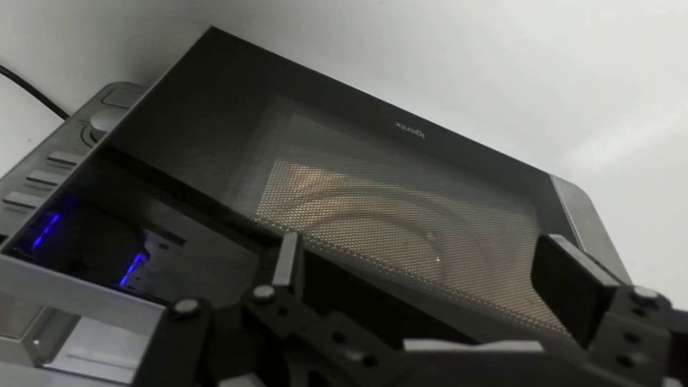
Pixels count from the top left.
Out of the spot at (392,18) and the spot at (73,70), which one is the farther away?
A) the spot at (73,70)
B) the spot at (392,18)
A) the spot at (73,70)
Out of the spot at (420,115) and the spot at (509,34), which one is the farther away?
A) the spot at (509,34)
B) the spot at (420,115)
B) the spot at (420,115)
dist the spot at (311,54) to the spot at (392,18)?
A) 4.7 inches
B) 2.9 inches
B) 2.9 inches
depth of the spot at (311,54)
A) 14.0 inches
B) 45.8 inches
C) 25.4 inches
A) 14.0 inches
